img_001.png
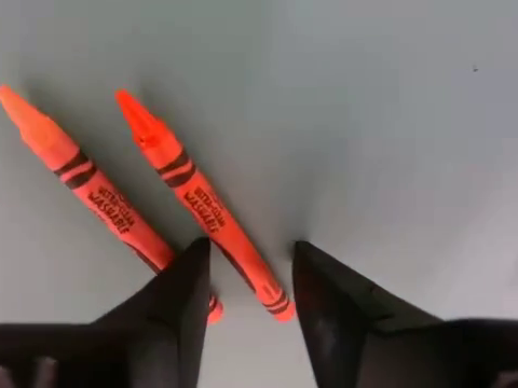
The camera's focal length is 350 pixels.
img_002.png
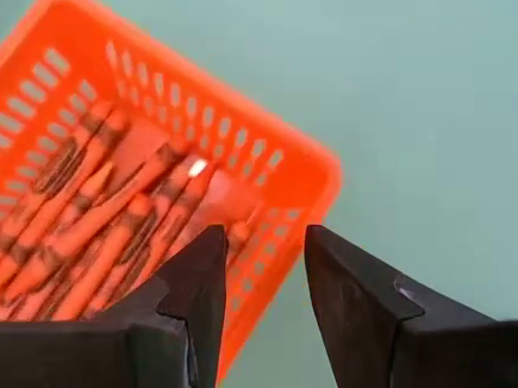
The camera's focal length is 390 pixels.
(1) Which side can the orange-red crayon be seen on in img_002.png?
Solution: left
